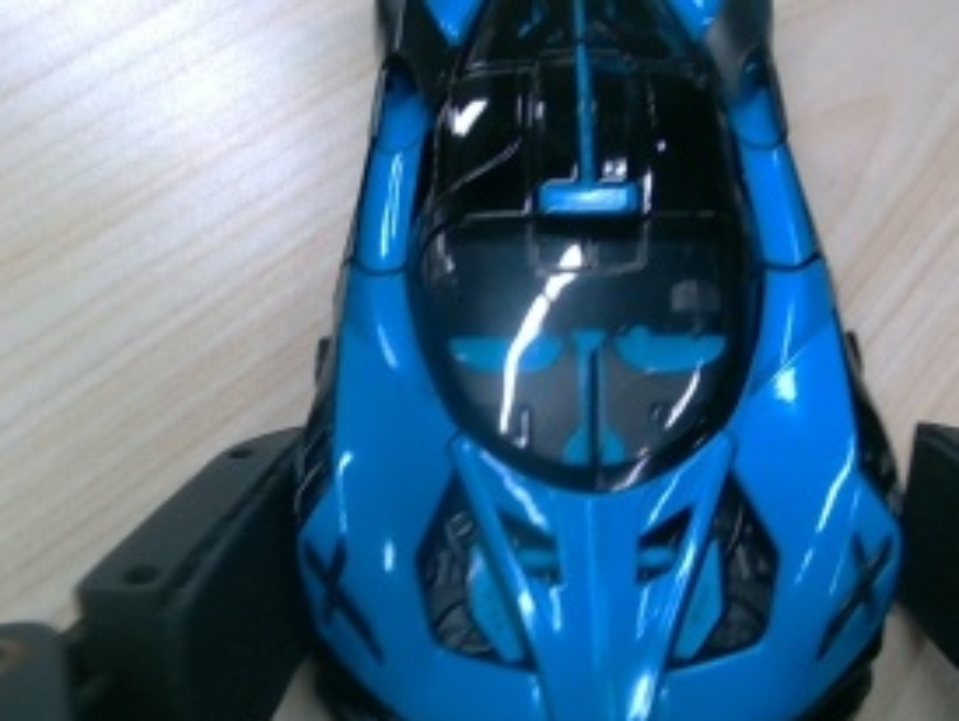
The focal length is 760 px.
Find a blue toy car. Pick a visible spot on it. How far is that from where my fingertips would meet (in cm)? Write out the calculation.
Where the fingertips would meet: at (600, 470), depth: about 11.4 cm
Blue toy car: at (600, 540), depth: about 7.5 cm
Forward = object depth - fingertip depth = 7.5 - 11.4 = -3.9 cm
Right of the fingertips: about -0.3 cm
Down from the fingertips: about 0.4 cm
Straight-line distance = sqrt(forward^2 + right^2 + down^2) = sqrt((-3.9)^2 + (-0.3)^2 + 0.4^2) = 3.9 cm
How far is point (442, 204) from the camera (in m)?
0.087
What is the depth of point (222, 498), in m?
0.074
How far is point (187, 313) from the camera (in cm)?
12.5
